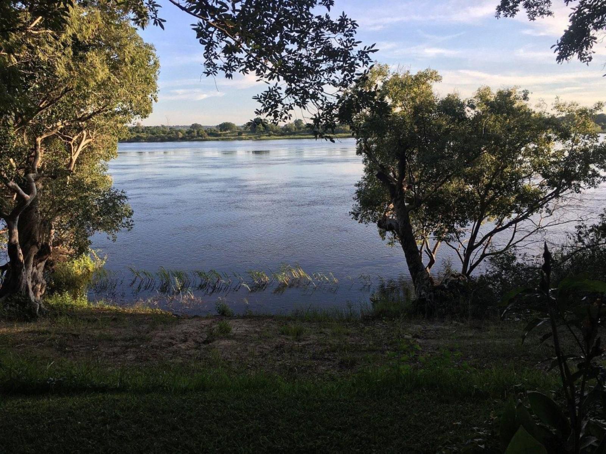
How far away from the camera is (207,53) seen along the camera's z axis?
5.52 meters

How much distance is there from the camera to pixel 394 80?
13062mm

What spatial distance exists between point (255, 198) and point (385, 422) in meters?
29.3

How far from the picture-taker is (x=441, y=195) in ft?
46.8

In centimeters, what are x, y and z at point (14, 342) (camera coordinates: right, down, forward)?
(-509, 203, 802)

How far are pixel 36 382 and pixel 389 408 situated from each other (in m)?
3.83

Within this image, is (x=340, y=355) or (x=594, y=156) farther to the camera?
(x=594, y=156)

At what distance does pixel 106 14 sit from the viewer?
9.43 metres

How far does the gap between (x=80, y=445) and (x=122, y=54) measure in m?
9.19

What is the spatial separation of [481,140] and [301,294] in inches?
299

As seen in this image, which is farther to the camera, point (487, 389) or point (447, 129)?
point (447, 129)

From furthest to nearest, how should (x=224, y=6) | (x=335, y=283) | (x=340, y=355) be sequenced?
(x=335, y=283) → (x=340, y=355) → (x=224, y=6)

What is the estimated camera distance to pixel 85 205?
12.2m

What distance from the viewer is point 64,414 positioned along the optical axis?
156 inches

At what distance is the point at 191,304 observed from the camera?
582 inches

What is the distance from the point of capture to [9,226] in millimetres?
10594

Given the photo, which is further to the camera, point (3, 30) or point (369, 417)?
point (3, 30)

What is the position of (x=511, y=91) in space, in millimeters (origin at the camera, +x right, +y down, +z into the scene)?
(6248, -4069, 13633)

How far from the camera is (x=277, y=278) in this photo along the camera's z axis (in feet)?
56.3

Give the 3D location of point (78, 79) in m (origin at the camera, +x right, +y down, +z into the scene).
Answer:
(-4.53, -2.97, 9.16)

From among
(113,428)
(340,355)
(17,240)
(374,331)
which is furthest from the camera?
(17,240)

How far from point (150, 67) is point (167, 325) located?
24.3ft

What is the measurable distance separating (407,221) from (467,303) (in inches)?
124
